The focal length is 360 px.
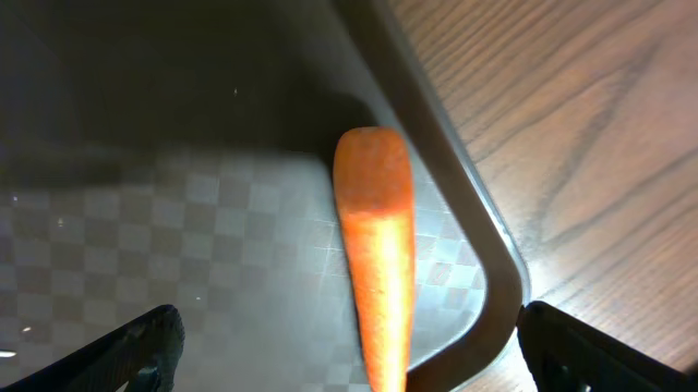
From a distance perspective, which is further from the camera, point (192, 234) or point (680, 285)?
point (680, 285)

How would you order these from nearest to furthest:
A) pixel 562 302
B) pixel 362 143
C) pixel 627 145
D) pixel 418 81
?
1. pixel 362 143
2. pixel 418 81
3. pixel 627 145
4. pixel 562 302

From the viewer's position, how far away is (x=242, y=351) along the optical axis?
0.170 m

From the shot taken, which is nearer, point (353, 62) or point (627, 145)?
point (353, 62)

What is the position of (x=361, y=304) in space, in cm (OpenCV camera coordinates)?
(0.4, 4.5, 14.8)

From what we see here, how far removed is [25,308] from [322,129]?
14.7 centimetres

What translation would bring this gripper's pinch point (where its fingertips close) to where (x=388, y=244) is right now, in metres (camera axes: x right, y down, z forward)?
(0.015, -0.016, 0.037)

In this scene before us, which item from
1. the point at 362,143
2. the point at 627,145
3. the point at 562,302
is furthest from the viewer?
the point at 562,302

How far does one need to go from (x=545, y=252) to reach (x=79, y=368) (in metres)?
0.189

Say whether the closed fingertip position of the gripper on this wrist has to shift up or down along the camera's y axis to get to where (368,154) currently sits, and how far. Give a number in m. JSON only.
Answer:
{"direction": "up", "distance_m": 0.048}

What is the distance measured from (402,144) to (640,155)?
5.14 inches

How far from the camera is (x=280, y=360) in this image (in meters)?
0.174

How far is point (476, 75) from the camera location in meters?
0.149

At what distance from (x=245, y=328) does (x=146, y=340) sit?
92 mm

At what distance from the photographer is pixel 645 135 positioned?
0.555 feet

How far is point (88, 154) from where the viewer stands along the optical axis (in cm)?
13.4

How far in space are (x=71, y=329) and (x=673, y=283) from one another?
12.15 inches

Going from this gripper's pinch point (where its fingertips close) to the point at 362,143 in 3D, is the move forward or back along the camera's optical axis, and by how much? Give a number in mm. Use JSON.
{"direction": "forward", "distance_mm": 29}

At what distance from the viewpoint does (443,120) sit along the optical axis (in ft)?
0.500

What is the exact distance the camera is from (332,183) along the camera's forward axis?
151mm

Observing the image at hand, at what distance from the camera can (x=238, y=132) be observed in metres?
0.140

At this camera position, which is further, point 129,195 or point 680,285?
point 680,285

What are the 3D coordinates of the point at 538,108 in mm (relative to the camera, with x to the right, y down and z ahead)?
(84, -40, 157)

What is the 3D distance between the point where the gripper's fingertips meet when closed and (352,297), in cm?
7.5

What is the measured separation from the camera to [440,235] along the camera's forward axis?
16.5 cm

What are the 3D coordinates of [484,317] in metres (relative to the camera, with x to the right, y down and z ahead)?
(0.068, 0.061, 0.179)

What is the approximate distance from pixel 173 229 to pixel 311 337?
0.267ft
